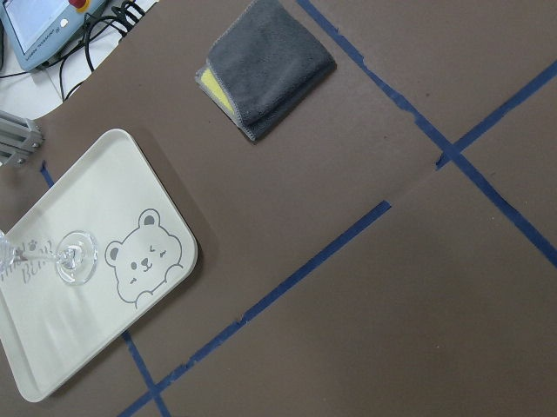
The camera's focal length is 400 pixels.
What distance separates the surface at x=29, y=330 from the camera in metres?
0.523
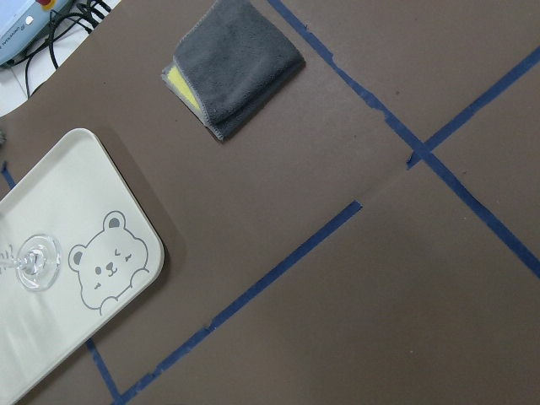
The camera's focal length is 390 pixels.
What distance separates the surface at x=453, y=301 from the camera in metres?
0.319
